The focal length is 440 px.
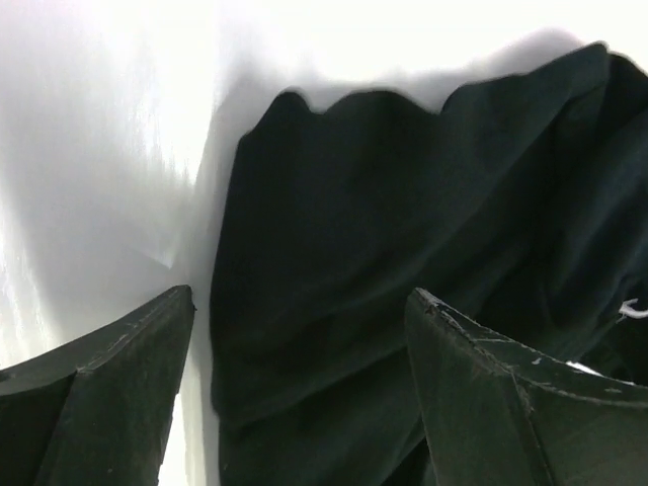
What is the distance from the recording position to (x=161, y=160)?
0.129 m

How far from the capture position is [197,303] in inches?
6.02

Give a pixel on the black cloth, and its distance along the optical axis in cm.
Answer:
[424,233], 17.4 cm

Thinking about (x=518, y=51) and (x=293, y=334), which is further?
(x=518, y=51)

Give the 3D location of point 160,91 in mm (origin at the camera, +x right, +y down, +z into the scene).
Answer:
(-47, -43, 122)

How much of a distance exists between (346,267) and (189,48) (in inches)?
3.50

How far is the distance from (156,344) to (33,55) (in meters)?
0.078

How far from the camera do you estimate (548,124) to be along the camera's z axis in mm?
219

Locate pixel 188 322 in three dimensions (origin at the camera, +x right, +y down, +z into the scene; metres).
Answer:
(-0.045, 0.027, 0.143)

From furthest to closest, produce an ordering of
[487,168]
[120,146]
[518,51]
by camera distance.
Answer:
[518,51] → [487,168] → [120,146]

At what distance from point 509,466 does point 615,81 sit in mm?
228

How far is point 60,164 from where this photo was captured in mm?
112

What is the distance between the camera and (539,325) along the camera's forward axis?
0.213 meters

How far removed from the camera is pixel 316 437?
0.563ft

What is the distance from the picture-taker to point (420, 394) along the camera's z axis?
0.130 m

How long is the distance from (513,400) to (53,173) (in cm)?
12.0

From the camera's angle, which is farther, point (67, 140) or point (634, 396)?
point (67, 140)

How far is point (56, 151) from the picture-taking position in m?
0.111
